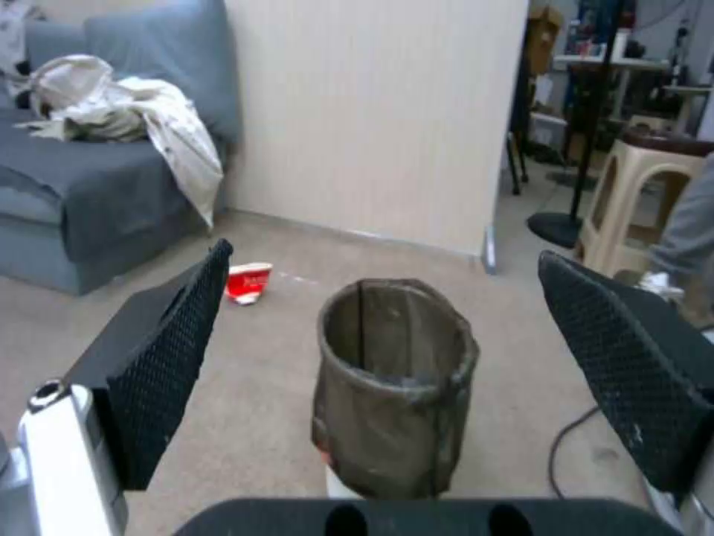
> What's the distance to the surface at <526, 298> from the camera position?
1.28 meters
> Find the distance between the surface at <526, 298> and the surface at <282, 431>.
0.95 meters
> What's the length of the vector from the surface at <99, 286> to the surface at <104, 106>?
0.49 meters
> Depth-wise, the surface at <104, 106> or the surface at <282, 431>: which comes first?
the surface at <282, 431>
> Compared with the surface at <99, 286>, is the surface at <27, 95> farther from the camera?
yep
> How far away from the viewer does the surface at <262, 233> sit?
1.51 meters
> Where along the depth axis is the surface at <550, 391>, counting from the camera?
0.92 meters
